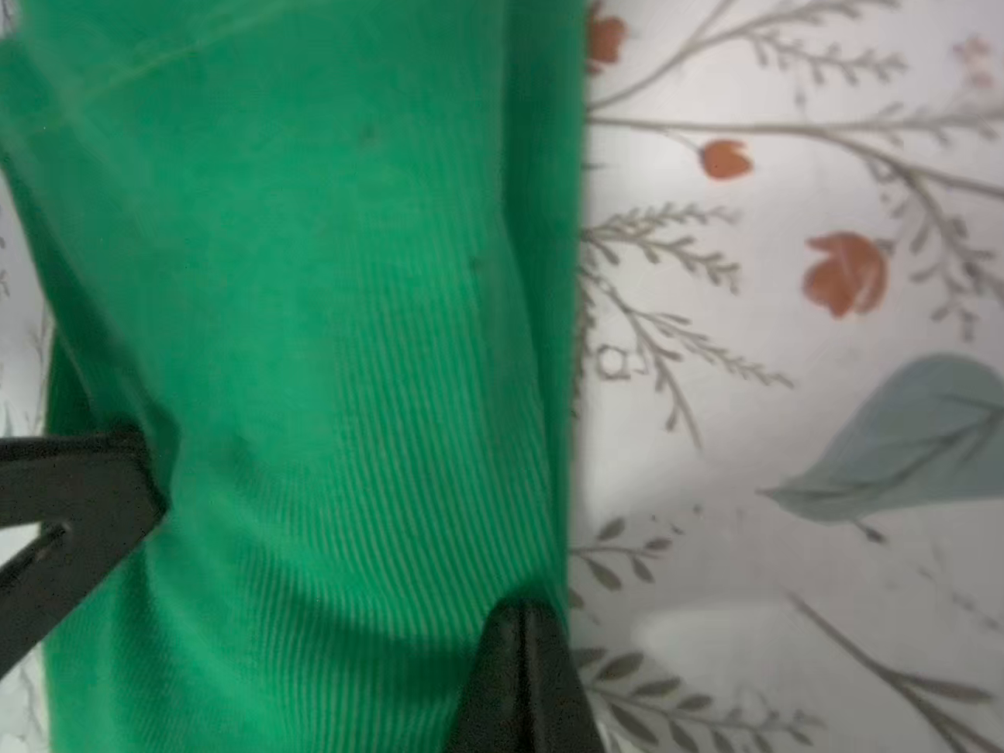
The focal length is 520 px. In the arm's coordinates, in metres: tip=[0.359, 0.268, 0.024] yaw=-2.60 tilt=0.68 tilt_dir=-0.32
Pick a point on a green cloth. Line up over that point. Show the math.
Green cloth: at (275, 105)
Spot straight below the gripper: (534, 625)
Gap right in the picture ≈ -0.023 m
Gap up in the picture ≈ 0.083 m
Picture right, in the arm's axes = (cos(yaw), sin(yaw)) = (cos(-2.60), sin(-2.60)) = (-0.857, -0.516)
Picture up, in the arm's axes = (-sin(yaw), cos(yaw)) = (0.516, -0.857)
Move = gap right * picture right + gap up * picture up = -0.023 * (-0.857, -0.516) + 0.083 * (0.516, -0.857) = (0.063, -0.059) m
Goal = tip + move = (0.359, 0.268) + (0.063, -0.059) = (0.422, 0.209) m
Length of the move = sqrt(0.063^2 + (-0.059)^2) = 0.086 m
Already lined up (within 0.02 m)? 0.086 >= 0.02, so no
